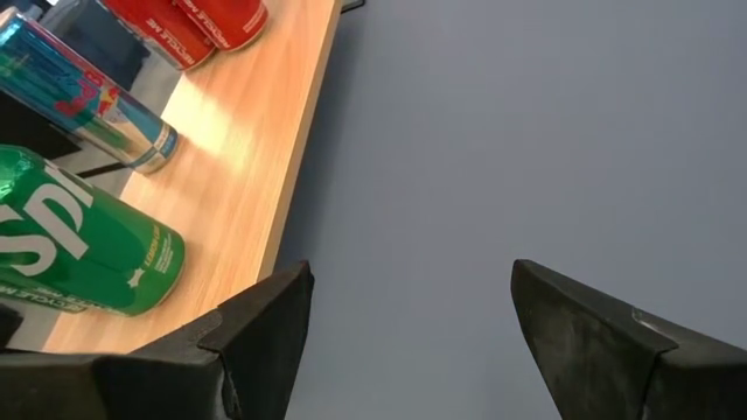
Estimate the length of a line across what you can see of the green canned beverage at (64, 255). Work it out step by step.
Actual size ≈ 6.4 cm
Edge pixels: (43, 295), (101, 190)
Size in the image = sqrt((101 - 43)^2 + (295 - 190)^2) = 120 px
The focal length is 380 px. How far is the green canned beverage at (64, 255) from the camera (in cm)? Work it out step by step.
Depth = focal length * actual size / size in the image = 380 * 6.4 / 120 = 20.3 cm
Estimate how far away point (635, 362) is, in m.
0.06
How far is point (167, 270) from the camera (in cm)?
24.6
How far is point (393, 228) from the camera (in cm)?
26.1
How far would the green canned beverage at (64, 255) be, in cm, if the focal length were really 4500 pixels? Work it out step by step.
Depth = focal length * actual size / size in the image = 4500 * 6.4 / 120 = 240.0 cm
